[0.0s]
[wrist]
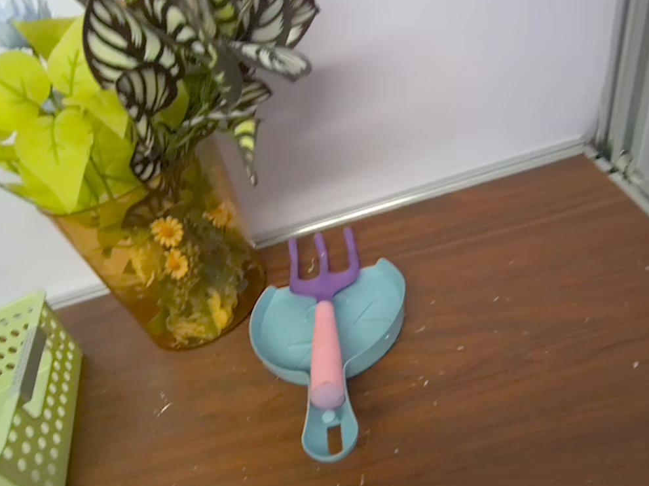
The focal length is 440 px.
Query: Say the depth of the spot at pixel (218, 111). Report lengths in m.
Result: That's 0.290 meters.
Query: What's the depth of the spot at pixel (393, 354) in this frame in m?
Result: That's 0.366 meters.
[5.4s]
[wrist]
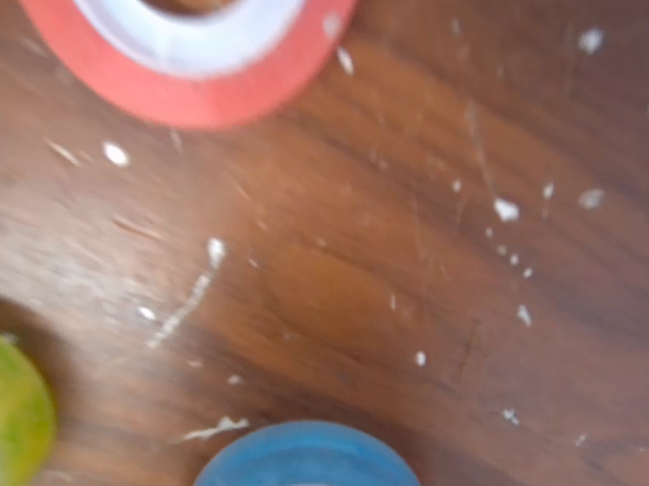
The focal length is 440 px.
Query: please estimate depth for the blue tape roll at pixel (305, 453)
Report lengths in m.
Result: 0.081 meters, roughly.
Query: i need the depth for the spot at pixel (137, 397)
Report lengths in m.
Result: Around 0.091 meters.
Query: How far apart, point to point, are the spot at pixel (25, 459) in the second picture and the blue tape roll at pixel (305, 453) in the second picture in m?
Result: I'd say 0.056 meters.
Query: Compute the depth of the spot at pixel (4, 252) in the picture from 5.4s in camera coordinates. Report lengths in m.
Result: Estimated at 0.083 meters.
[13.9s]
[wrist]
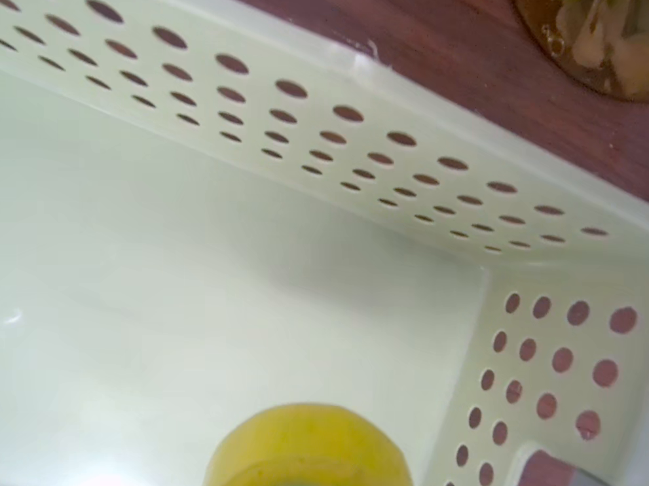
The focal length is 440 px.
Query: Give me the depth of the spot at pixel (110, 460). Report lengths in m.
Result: About 0.163 meters.
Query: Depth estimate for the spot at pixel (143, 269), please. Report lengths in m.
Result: Its depth is about 0.171 meters.
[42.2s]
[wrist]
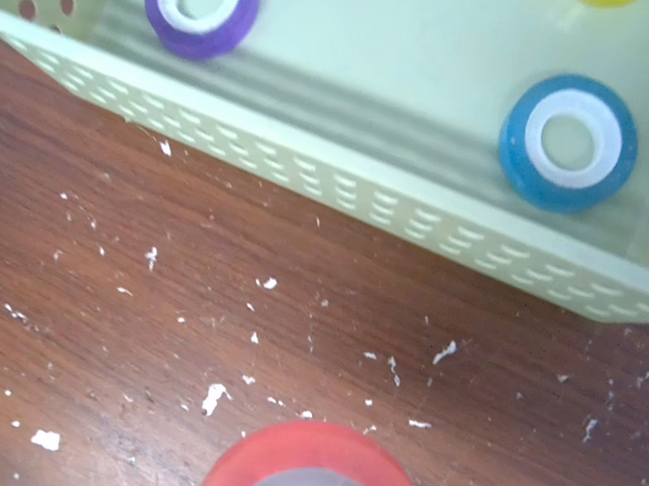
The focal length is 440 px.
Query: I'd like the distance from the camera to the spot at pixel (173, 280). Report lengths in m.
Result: Roughly 0.207 meters from the viewpoint.
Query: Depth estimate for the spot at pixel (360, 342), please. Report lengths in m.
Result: Roughly 0.201 meters from the viewpoint.
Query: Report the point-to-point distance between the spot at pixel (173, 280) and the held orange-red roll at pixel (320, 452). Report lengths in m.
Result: Around 0.139 meters, point to point.
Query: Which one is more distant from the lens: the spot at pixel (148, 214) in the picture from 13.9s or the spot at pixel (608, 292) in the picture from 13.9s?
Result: It would be the spot at pixel (148, 214) in the picture from 13.9s.
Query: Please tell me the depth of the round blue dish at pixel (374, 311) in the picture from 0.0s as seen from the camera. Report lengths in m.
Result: Roughly 0.396 meters.
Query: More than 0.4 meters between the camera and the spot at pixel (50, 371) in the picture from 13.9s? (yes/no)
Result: No.
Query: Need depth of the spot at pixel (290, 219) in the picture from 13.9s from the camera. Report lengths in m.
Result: Close to 0.186 meters.
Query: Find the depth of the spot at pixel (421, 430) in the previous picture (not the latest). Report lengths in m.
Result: That's 0.194 meters.
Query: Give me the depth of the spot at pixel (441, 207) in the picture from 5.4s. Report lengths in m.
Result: 0.091 meters.
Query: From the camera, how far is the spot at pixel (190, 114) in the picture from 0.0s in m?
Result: 0.318 meters, roughly.
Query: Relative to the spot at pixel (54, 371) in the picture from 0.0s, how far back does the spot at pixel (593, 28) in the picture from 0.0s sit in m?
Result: Depth difference is 0.095 meters.
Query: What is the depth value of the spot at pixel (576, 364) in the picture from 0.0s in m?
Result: That's 0.319 meters.
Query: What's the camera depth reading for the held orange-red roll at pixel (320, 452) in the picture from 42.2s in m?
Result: That's 0.090 meters.
